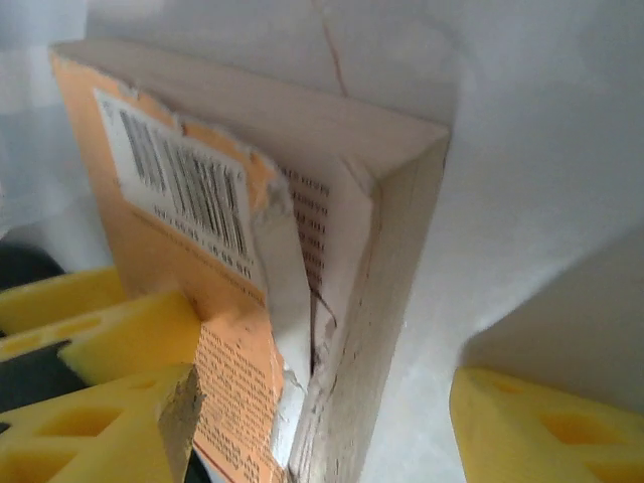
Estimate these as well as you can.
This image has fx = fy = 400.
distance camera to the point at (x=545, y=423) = 2.8 in
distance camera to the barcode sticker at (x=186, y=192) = 3.3 in
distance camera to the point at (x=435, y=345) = 3.6 in
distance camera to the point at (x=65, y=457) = 2.3 in
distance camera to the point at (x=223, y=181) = 2.9 in
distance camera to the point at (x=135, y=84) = 3.3 in
